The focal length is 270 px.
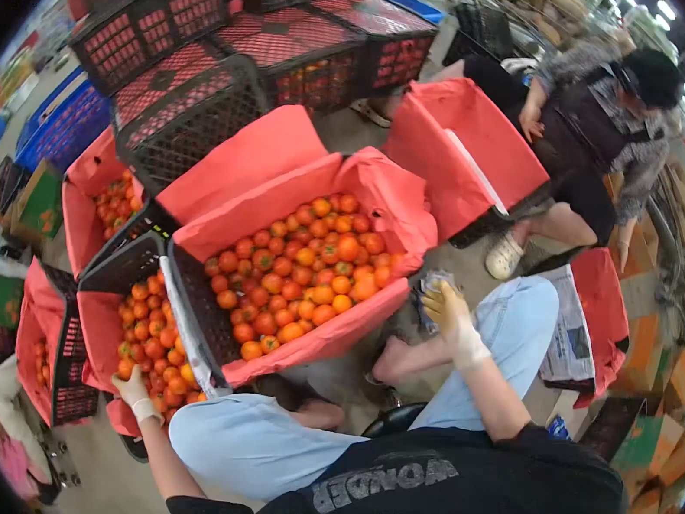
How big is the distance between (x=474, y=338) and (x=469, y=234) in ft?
1.493

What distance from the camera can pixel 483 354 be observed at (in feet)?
1.239

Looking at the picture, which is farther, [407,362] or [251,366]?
[407,362]

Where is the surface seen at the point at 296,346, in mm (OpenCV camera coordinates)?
(-85, 163, 465)

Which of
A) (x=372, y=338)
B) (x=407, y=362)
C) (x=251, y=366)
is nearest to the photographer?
(x=251, y=366)

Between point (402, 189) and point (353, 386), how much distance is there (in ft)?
1.895

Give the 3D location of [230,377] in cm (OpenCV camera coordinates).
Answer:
(-20.8, 22.0, 42.5)

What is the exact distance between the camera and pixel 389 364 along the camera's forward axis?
0.612 meters

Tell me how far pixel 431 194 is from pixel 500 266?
33.4cm

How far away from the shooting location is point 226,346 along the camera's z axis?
1.819 feet

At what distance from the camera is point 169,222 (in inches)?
25.12

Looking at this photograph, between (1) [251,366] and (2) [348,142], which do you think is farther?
(2) [348,142]

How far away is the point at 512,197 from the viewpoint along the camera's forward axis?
0.816m

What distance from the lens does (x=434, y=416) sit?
0.432 metres

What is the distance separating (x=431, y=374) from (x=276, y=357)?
1.659ft

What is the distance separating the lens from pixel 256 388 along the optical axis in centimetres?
65.0

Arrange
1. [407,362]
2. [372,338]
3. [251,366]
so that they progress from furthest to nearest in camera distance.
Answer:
[372,338]
[407,362]
[251,366]

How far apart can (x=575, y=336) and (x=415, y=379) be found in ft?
1.746

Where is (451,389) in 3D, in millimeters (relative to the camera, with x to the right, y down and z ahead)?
(220, 269, 464)

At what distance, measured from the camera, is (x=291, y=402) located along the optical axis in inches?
24.20

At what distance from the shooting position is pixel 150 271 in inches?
25.30

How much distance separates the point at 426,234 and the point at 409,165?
0.915ft

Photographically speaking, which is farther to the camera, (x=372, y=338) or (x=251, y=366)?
(x=372, y=338)
